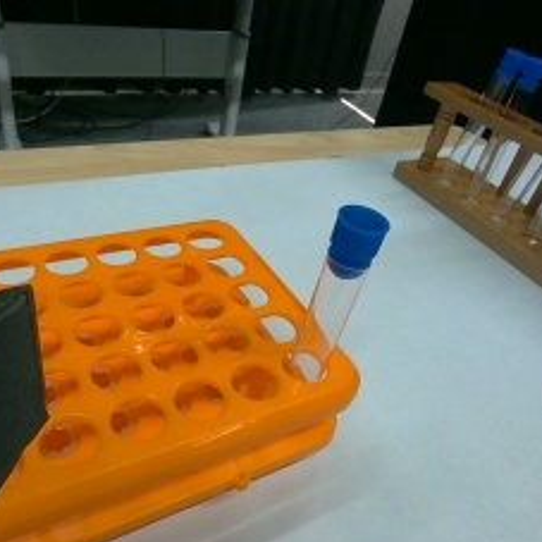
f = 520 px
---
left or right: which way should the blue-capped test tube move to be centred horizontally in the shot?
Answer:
Left
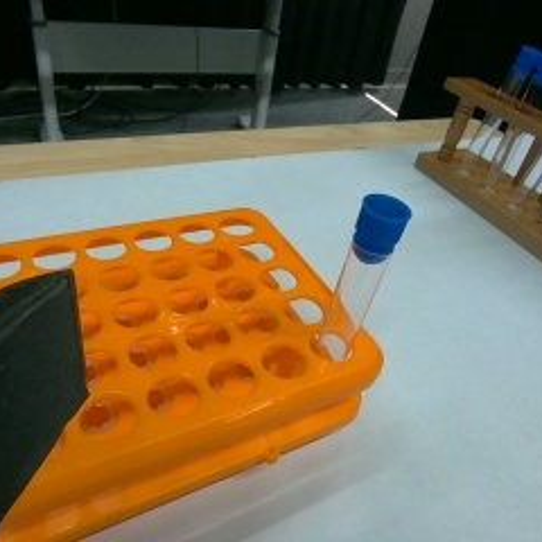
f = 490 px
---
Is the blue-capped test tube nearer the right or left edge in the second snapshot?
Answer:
Right
